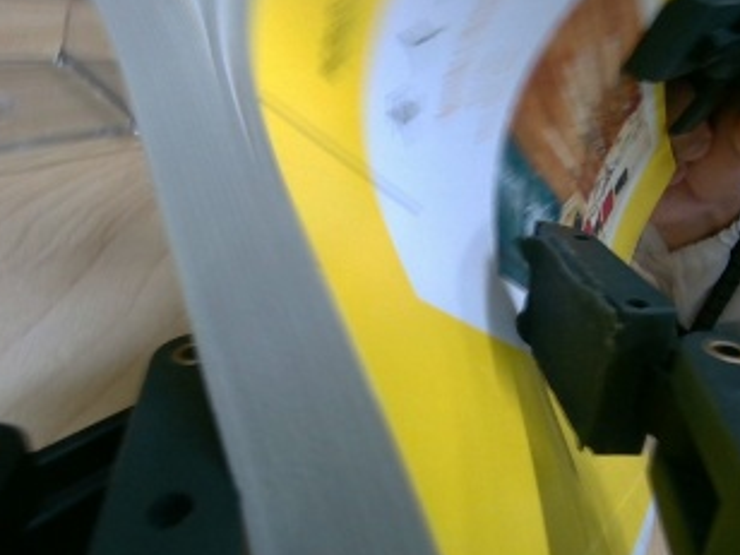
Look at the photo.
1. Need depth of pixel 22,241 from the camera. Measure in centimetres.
16.0 cm
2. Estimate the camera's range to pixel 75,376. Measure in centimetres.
13.9 cm
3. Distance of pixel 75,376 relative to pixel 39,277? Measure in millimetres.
35 mm
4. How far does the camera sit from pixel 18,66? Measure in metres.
0.214 m
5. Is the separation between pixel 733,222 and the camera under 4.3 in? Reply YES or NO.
NO
